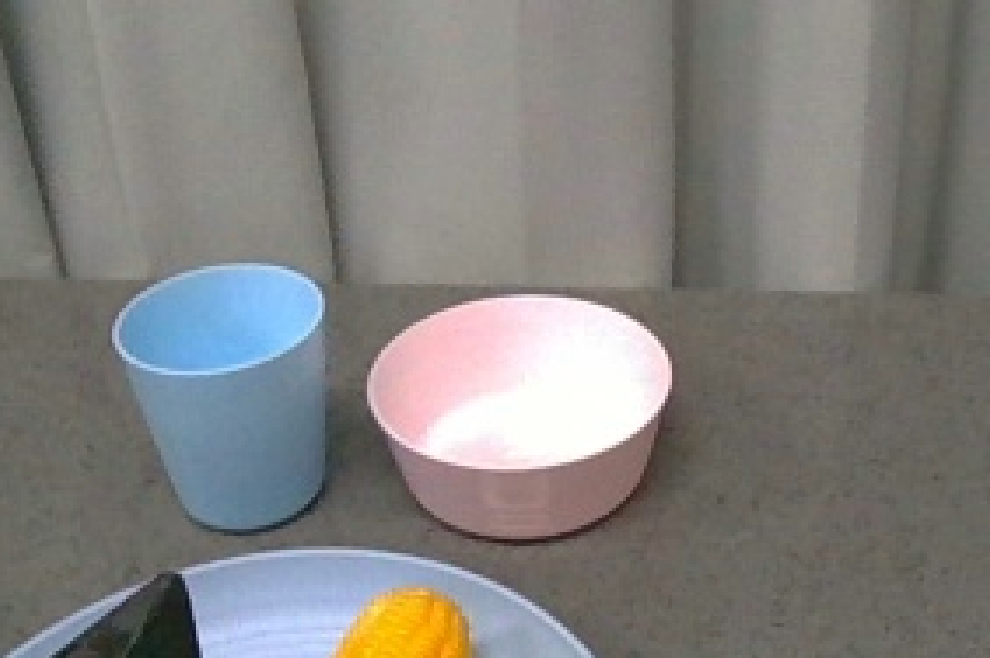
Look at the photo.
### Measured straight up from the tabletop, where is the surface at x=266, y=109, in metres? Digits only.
0.096

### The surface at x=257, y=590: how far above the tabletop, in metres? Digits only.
0.021

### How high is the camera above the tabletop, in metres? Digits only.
0.353

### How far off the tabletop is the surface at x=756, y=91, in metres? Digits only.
0.097

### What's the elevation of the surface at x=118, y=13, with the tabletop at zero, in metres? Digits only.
0.147

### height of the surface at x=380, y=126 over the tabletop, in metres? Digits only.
0.082

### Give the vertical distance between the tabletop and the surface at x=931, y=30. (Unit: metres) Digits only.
0.122

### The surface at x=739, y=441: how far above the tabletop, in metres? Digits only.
0.000

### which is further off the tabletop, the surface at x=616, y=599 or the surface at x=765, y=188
surface at x=765, y=188

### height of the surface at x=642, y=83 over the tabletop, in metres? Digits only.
0.105

